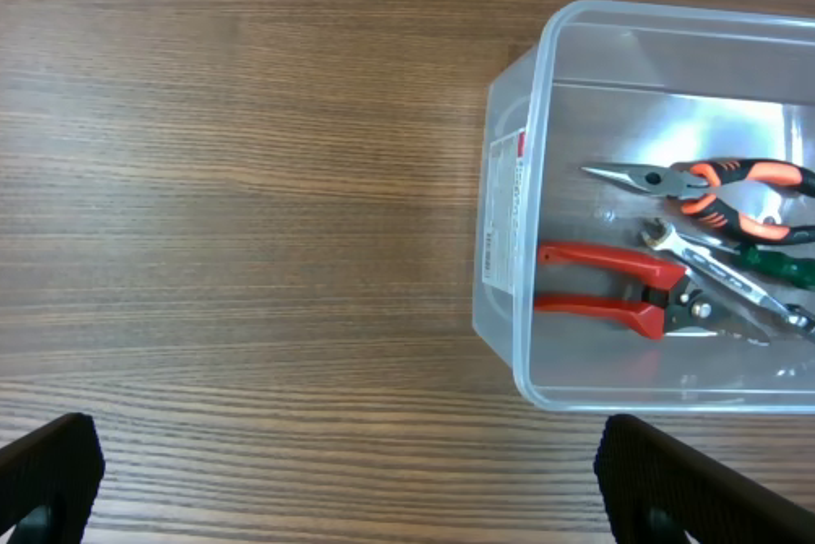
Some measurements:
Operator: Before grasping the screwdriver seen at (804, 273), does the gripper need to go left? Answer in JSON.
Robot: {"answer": false}
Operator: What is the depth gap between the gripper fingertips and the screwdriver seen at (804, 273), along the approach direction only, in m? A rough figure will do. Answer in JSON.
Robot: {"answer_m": 0.23}
